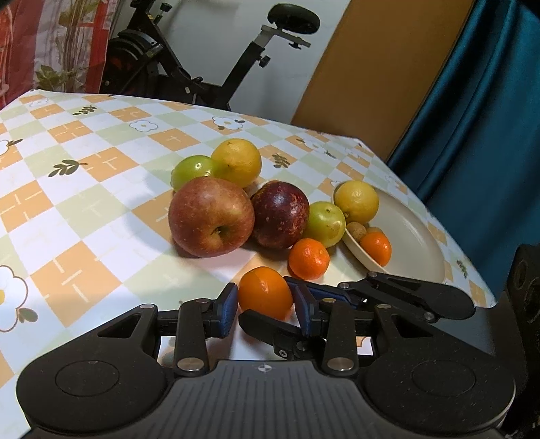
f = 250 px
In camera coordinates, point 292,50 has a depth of 41.4 in.
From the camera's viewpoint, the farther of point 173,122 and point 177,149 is point 173,122.
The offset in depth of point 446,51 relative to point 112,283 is 12.6 in.
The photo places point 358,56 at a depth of 21.7 in.
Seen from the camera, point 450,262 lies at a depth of 14.6 in.
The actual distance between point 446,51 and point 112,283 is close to 34.2 in.
